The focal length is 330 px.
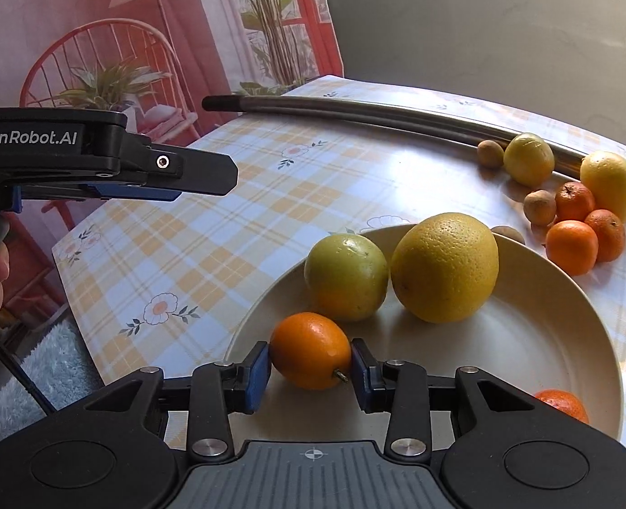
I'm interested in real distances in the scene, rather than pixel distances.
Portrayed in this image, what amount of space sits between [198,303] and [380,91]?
43.8 cm

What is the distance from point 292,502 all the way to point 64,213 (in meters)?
0.897

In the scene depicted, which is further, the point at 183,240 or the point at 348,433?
the point at 183,240

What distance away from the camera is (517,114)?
368mm

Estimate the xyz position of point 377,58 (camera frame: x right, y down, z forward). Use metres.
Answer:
(0.320, -0.981, 1.468)

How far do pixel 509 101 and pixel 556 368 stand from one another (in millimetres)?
1418

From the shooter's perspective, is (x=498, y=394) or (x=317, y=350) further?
(x=317, y=350)

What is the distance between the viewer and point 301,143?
384mm

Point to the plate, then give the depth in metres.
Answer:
(552, 315), 0.153 metres

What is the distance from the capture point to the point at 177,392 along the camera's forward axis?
0.084 meters

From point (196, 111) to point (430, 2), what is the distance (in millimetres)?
1111

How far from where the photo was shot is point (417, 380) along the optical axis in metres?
0.085

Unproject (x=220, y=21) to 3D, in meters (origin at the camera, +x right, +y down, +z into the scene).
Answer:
(-0.238, -0.609, 0.705)

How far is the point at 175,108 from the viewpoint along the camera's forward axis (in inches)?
29.58

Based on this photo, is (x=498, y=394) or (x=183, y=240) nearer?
(x=498, y=394)

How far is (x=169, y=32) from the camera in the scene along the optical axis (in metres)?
0.641

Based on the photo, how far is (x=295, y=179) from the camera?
326 mm

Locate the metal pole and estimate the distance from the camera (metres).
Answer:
[416, 118], 0.336 metres

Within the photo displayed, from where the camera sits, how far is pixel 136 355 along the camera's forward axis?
20.7 cm

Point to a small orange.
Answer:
[310,350]
